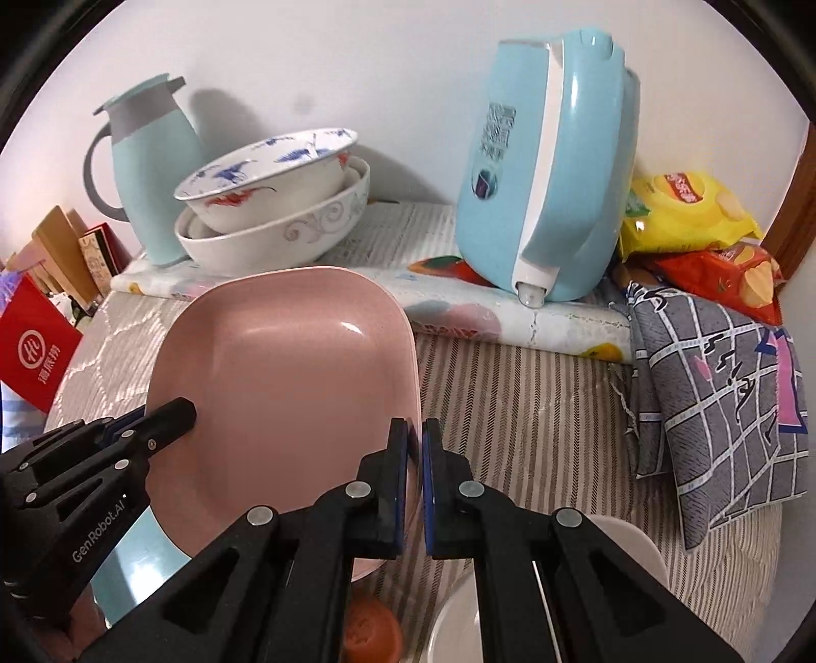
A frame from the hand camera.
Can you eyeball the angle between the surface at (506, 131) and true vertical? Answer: approx. 13 degrees
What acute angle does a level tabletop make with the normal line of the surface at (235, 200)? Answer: approx. 8 degrees
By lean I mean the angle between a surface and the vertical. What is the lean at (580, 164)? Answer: approx. 21 degrees
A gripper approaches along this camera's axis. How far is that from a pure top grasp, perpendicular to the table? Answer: approx. 36 degrees
